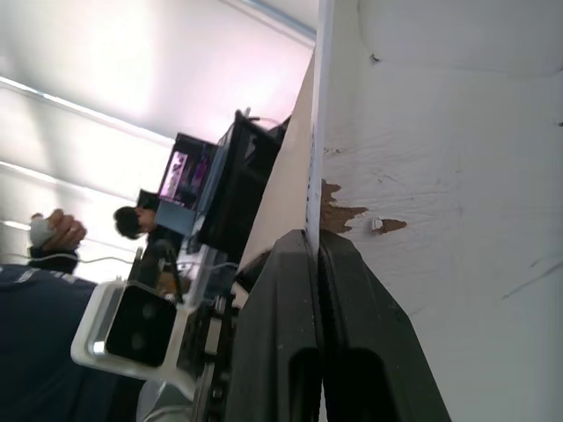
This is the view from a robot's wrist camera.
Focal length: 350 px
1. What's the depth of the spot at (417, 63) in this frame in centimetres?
13.5 cm
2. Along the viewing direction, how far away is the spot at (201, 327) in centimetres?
21.5 cm
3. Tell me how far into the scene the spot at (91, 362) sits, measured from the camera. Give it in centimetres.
18.2 cm
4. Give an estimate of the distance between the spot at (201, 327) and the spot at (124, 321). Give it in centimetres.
4.6 cm
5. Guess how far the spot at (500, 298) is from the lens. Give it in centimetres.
12.2 cm
